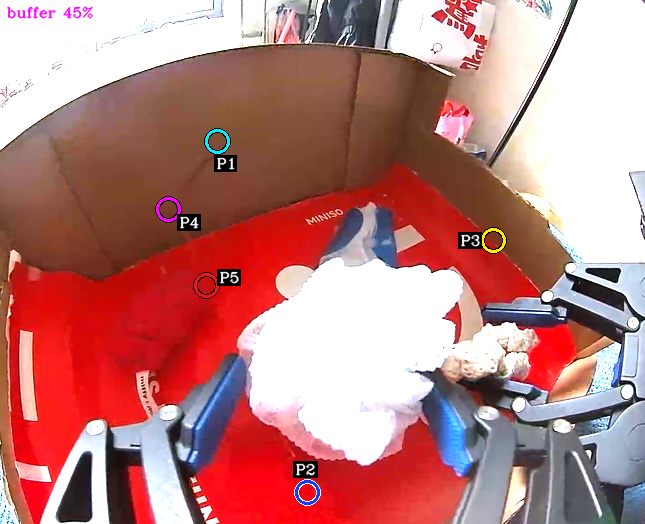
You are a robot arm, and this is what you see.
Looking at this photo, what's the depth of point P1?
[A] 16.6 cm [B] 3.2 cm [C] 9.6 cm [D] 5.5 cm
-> A
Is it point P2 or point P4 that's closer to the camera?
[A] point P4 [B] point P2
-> B
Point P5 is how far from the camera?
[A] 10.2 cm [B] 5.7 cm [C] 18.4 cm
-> C
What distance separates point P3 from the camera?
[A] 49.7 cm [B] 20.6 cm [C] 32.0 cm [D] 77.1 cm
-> B
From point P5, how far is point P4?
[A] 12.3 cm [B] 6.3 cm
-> B
